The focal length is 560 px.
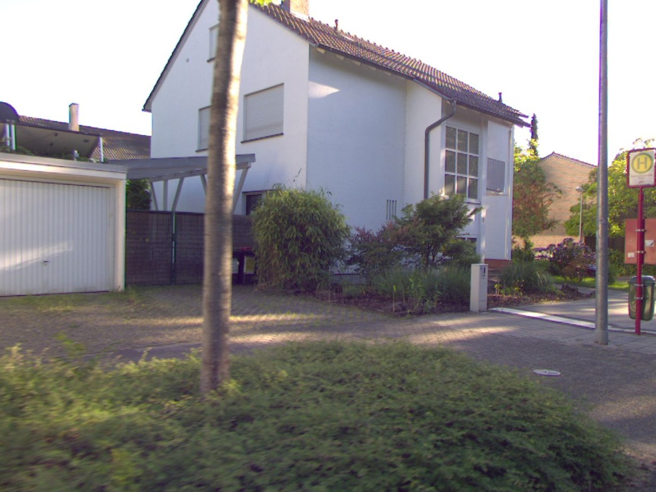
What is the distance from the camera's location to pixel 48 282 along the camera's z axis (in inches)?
422

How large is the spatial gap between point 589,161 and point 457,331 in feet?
101

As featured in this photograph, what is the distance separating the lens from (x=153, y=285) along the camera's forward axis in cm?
1244

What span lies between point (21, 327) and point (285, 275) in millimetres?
6147

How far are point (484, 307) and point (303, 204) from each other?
449cm

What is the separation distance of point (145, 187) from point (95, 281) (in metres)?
11.2

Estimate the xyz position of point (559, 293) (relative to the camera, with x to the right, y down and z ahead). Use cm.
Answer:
(603, 119, 1452)

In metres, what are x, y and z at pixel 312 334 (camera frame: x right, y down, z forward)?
(-0.21, 1.22, 7.96)

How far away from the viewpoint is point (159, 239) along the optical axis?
516 inches

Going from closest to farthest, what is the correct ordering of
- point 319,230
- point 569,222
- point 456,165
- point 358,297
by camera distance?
1. point 358,297
2. point 319,230
3. point 456,165
4. point 569,222

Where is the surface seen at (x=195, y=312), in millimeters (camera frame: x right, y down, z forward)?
(-2233, 1075, 9343)

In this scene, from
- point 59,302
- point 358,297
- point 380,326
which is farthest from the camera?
point 358,297

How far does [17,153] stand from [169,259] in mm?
4173

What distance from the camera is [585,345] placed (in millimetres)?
8189

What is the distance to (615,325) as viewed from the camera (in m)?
10.2

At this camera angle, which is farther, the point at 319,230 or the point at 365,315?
the point at 319,230

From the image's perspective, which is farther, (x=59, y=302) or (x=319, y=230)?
(x=319, y=230)

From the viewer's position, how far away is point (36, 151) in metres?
11.4

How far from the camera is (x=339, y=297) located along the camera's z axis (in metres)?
11.6

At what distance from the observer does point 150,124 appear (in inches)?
843

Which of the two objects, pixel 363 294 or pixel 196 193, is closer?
pixel 363 294

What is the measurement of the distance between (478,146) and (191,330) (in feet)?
43.6

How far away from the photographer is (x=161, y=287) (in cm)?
1224
